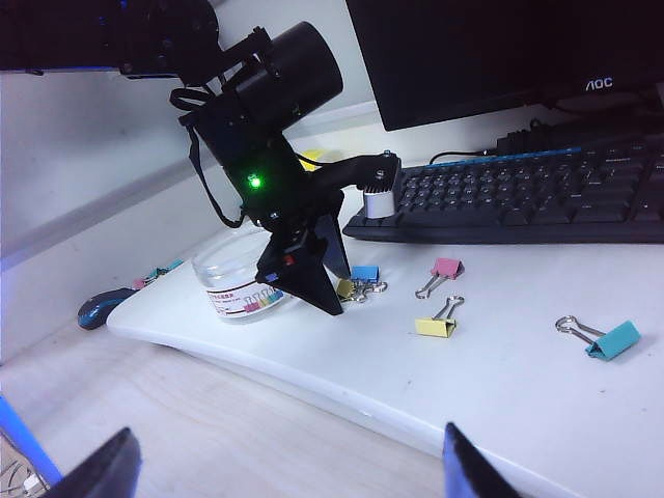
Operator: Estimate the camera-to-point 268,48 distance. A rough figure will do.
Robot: 13 inches
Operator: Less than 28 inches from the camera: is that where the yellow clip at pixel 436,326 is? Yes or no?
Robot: yes
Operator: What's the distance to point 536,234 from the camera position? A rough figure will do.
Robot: 16 inches
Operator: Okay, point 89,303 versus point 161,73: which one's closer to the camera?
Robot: point 161,73
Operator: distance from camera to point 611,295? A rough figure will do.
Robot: 12 inches
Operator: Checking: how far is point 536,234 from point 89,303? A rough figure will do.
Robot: 26 inches
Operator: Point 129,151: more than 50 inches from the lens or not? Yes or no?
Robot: no
